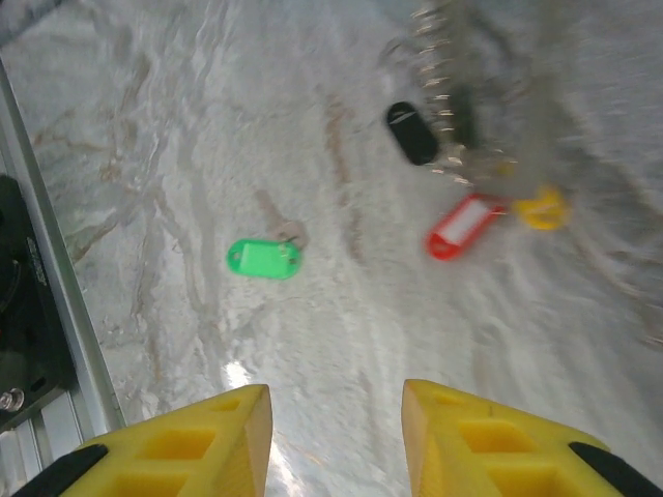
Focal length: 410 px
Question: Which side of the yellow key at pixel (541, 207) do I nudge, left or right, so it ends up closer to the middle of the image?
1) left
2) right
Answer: 2)

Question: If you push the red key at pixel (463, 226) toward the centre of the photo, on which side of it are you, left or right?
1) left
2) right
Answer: 2)

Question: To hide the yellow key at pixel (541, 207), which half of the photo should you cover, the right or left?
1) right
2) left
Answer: 1)

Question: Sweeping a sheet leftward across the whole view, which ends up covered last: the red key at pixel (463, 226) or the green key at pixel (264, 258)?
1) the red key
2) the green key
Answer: 2)

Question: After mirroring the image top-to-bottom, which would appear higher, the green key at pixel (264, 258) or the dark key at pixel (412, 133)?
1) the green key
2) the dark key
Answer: 1)

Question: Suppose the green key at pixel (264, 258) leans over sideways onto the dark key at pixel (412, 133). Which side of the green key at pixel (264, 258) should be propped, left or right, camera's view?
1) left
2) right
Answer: 2)

